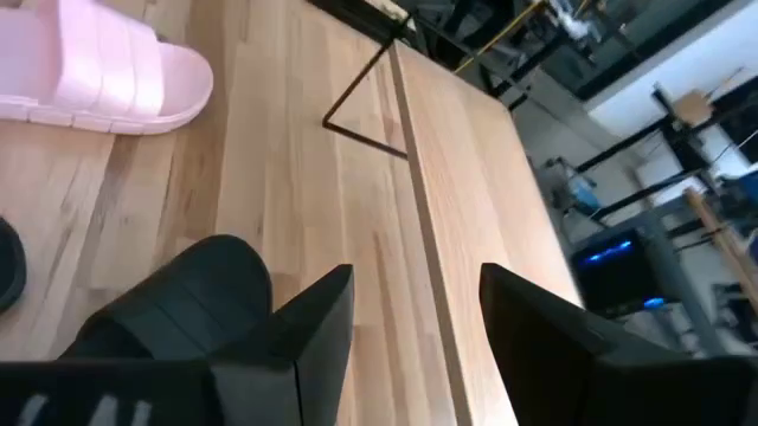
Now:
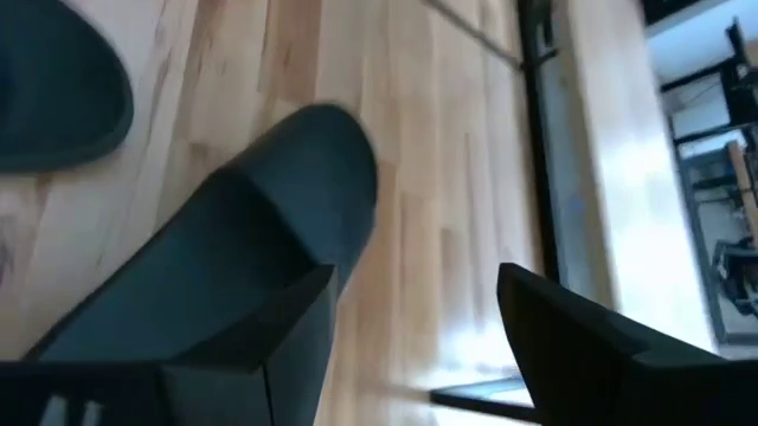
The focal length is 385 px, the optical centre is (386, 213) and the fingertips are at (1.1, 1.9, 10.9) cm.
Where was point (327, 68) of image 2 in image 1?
[227, 205]
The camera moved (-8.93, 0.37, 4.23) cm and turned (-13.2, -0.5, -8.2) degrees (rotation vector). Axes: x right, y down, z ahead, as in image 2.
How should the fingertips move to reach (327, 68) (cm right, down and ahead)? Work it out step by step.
In image 1: (227, 205)
Lens distortion: small
Corrected for the turn = (227, 205) rotated by (13.2, 0.5, 8.2) degrees = (234, 91)
Parallax in x = 234 - 327 = -93 px
Pixels from centre = 234 - 386 = -152 px
Depth = (focal length * move right - pixels from centre * move ahead) / parallax = (385 * (-8.93) - (-152) * 4.23) / (-93) = (-3438.05 - (-642.96)) / (-93) = -2795.09 / (-93) = 30.1 cm
Right of the camera: about -4.7 cm
Down from the camera: about -11.5 cm
Offset = (right, down, depth) - fingertips = (-4.7, -11.5, 30.1) - (1.1, 1.9, 10.9) = (-5.8, -13.4, 19.2) cm
Between the fingers? no
